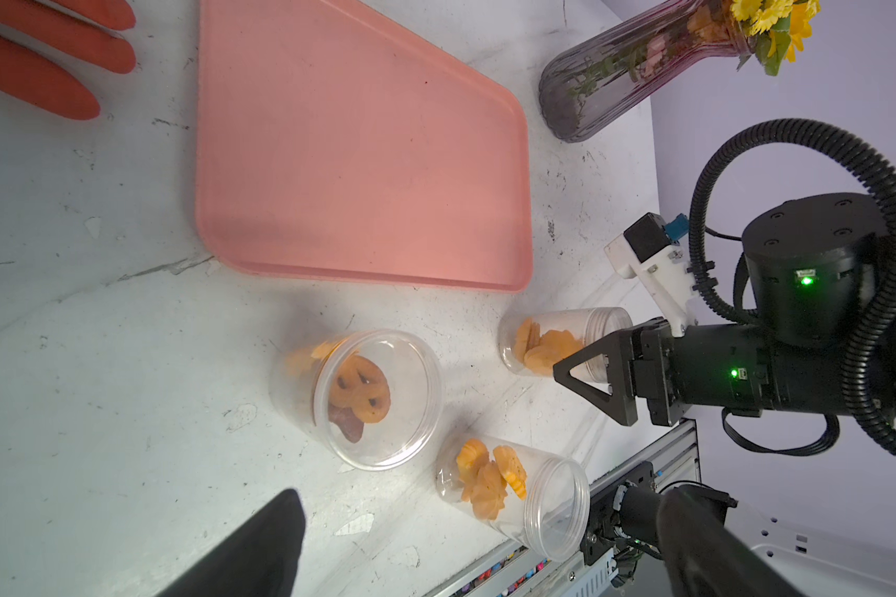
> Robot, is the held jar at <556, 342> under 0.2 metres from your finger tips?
Nope.
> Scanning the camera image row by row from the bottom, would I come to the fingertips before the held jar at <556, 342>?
Yep.
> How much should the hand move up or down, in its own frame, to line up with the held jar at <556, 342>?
0.096 metres down.
